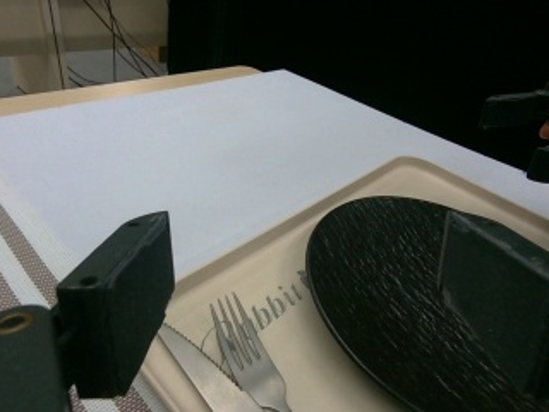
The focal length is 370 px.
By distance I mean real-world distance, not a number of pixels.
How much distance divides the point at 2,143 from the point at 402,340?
384 mm

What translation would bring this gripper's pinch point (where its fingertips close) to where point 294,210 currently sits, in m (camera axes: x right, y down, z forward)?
(0.008, -0.004, 0.230)

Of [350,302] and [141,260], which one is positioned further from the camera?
[350,302]

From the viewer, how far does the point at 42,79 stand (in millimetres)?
1364

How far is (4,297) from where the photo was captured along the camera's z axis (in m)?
0.223

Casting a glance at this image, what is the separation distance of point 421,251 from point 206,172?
0.211m

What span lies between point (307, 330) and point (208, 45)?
1.336 metres

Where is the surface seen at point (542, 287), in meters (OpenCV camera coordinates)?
(0.047, 0.014, 0.065)

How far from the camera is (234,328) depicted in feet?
0.753

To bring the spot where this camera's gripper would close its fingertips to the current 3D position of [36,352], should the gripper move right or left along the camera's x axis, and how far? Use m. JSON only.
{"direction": "left", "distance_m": 0.045}

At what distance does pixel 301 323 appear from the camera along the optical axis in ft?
0.791

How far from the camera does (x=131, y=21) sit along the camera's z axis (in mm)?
1504

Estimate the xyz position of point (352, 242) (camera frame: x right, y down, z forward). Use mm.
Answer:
(61, 29, 289)

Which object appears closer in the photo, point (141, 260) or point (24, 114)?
point (141, 260)

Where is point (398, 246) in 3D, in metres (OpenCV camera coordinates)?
(0.101, 0.033, 0.303)

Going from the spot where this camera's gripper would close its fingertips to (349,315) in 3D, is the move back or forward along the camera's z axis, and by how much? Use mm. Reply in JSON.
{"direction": "forward", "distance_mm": 114}

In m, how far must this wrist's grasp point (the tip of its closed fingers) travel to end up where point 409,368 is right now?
0.143

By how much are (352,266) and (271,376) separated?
0.099m

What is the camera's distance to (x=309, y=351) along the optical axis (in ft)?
0.740

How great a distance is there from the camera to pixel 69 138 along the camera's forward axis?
0.378 m

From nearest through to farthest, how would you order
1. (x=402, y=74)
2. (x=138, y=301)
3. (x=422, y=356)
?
(x=138, y=301) < (x=422, y=356) < (x=402, y=74)

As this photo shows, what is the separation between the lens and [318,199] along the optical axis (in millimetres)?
341

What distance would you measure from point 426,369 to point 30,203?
30.6 centimetres

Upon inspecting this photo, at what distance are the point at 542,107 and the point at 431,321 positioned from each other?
19.1 centimetres

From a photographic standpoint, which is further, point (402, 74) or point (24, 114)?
point (402, 74)

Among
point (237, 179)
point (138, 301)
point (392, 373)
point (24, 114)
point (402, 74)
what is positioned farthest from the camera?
point (402, 74)

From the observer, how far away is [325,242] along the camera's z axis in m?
0.274
